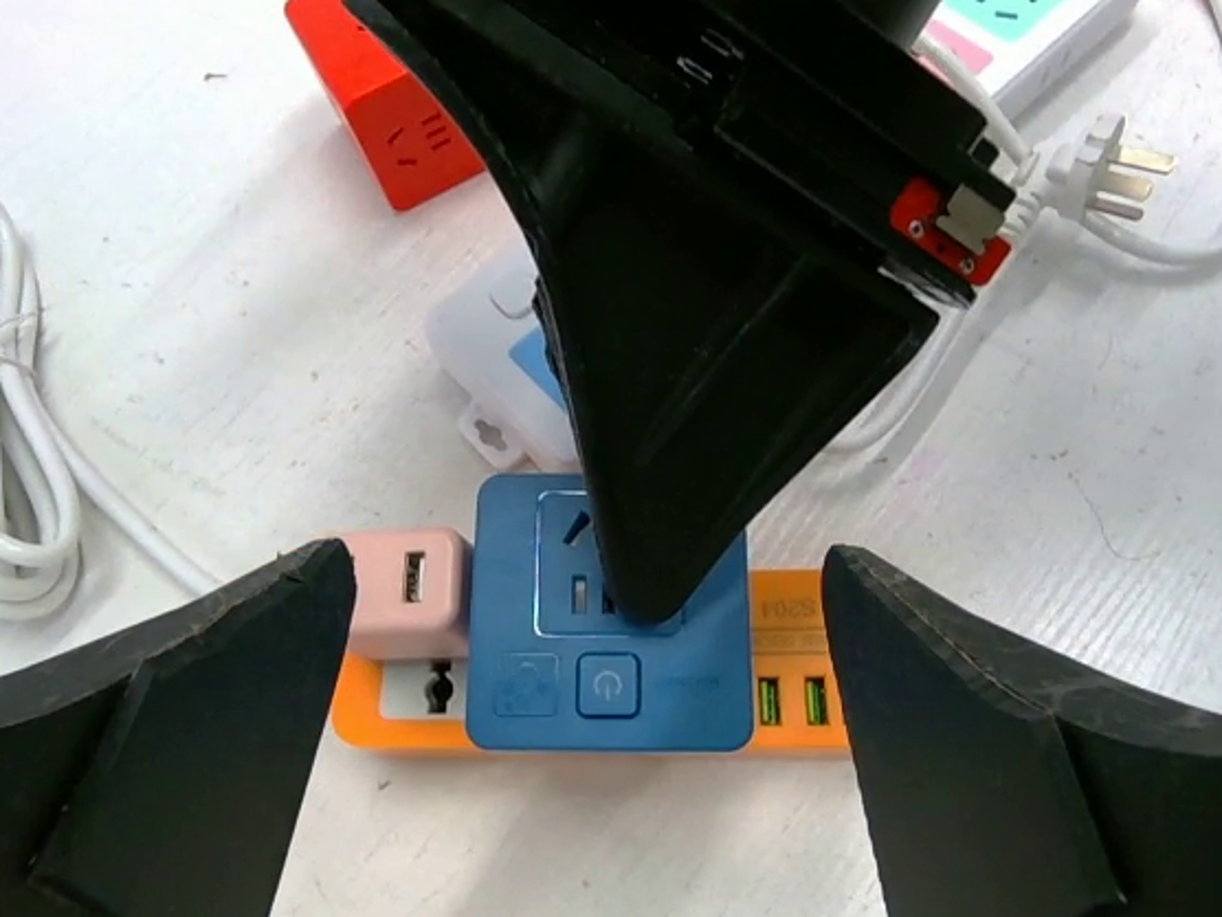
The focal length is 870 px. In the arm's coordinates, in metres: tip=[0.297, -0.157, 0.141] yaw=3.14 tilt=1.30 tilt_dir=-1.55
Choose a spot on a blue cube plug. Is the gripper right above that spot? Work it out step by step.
Blue cube plug: at (612, 658)
Where the gripper would land: (638, 688)
Gap right in the image ≈ 0.001 m
Gap up in the image ≈ -0.009 m (as if seen from straight overhead; perspective puts the point's pixel above the landing spot)
Image right, in the arm's axes = (cos(yaw), sin(yaw)) = (cos(3.14), sin(3.14)) = (-1.000, 0.002)
Image up, in the arm's axes = (-sin(yaw), cos(yaw)) = (-0.002, -1.000)
Move = gap right × image right + gap up × image up = 0.001 × (-1.000, 0.002) + (-0.009) × (-0.002, -1.000) = (-0.001, 0.009) m
Target = tip + move = (0.297, -0.157) + (-0.001, 0.009) = (0.296, -0.148) m
Distance to move = √((-0.001)² + 0.009²) = 0.009 m
Lined up (within 0.02 m)? 0.009 < 0.02, so yes
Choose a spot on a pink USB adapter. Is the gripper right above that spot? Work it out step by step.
Pink USB adapter: at (407, 588)
Where the gripper would land: (638, 688)
Gap right in the image ≈ -0.049 m
Gap up in the image ≈ 0.012 m
Image right, in the arm's axes = (cos(yaw), sin(yaw)) = (cos(3.14), sin(3.14)) = (-1.000, 0.002)
Image up, in the arm's axes = (-sin(yaw), cos(yaw)) = (-0.002, -1.000)
Move = gap right × image right + gap up × image up = -0.049 × (-1.000, 0.002) + 0.012 × (-0.002, -1.000) = (0.049, -0.012) m
Target = tip + move = (0.297, -0.157) + (0.049, -0.012) = (0.346, -0.169) m
Distance to move = √(0.049² + (-0.012)²) = 0.050 m
Lined up (within 0.02 m)? 0.050 ≥ 0.02, so no
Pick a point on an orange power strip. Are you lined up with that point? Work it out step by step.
Orange power strip: at (807, 706)
Where the gripper would land: (638, 688)
Gap right in the image ≈ 0.046 m
Gap up in the image ≈ -0.012 m
Image right, in the arm's axes = (cos(yaw), sin(yaw)) = (cos(3.14), sin(3.14)) = (-1.000, 0.002)
Image up, in the arm's axes = (-sin(yaw), cos(yaw)) = (-0.002, -1.000)
Move = gap right × image right + gap up × image up = 0.046 × (-1.000, 0.002) + (-0.012) × (-0.002, -1.000) = (-0.046, 0.012) m
Target = tip + move = (0.297, -0.157) + (-0.046, 0.012) = (0.251, -0.145) m
Distance to move = √((-0.046)² + 0.012²) = 0.048 m
Lined up (within 0.02 m)? 0.048 ≥ 0.02, so no
